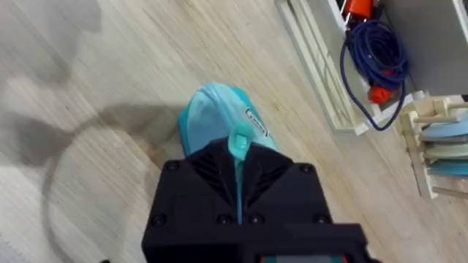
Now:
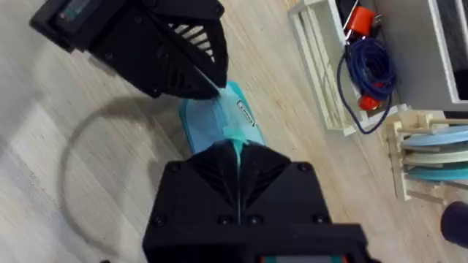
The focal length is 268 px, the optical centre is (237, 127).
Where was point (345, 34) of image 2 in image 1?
[344, 19]
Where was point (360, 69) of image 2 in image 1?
[365, 55]
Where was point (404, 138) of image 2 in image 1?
[422, 129]
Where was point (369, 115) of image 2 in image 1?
[382, 108]
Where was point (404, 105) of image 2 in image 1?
[421, 92]
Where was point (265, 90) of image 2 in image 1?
[259, 92]
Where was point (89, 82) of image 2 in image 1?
[50, 107]
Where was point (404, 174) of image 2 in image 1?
[426, 169]
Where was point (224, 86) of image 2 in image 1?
moved
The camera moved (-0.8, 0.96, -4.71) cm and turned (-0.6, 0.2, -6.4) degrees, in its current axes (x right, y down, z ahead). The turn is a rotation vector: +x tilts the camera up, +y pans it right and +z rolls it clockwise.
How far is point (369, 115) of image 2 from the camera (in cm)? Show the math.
In image 1: (382, 108)
Lens distortion: small
Corrected for the turn = (382, 108) rotated by (0.6, -0.2, 6.4) degrees = (382, 121)
Shift in x = 382 − 369 = 13 px
Pixels from centre = 382 − 237 = 145 px
Depth = (focal length × move right − pixels from centre × move ahead) ÷ shift = (268 × (-0.8) − 145 × (-4.71)) ÷ 13 = (-214.4 − (-682.95)) ÷ 13 = 468.55 ÷ 13 = 36.0 cm
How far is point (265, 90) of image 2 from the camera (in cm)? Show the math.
In image 1: (259, 92)
Lens distortion: small
Corrected for the turn = (259, 92) rotated by (0.6, -0.2, 6.4) degrees = (262, 92)
Shift in x = 262 − 265 = -3 px, too small to triangulate
Depth ≈ 35.8 cm
